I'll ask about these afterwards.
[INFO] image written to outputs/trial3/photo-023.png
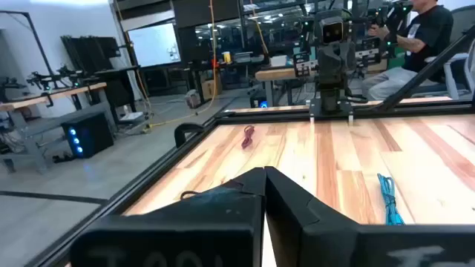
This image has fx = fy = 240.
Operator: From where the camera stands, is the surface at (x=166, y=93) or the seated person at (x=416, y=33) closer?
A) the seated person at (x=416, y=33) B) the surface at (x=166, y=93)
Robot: A)
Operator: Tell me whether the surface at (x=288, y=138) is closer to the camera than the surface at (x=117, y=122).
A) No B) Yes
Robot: B)
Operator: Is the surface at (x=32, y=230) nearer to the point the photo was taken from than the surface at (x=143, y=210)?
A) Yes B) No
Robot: B)
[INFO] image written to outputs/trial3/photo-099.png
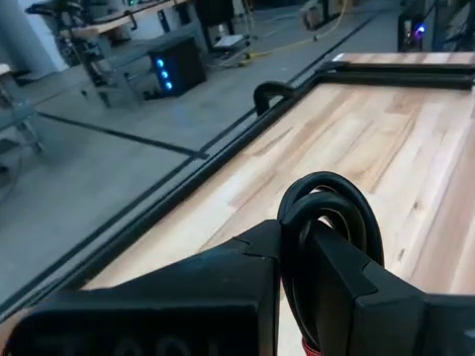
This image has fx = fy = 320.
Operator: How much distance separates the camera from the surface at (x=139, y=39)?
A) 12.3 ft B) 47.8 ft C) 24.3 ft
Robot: A)
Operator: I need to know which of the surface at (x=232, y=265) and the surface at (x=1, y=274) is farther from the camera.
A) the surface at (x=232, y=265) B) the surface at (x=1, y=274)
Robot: B)
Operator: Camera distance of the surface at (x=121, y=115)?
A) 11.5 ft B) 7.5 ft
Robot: A)
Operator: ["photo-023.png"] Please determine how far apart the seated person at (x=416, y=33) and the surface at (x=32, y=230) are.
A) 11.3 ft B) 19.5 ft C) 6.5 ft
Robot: A)
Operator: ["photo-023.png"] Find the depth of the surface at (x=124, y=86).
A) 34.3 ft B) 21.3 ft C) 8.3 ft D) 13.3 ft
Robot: D)
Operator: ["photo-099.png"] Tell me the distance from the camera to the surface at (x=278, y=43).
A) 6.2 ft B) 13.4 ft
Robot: B)
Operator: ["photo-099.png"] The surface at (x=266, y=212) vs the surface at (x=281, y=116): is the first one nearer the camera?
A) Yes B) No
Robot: A)
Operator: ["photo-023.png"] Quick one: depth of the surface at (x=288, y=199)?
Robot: 0.2 ft
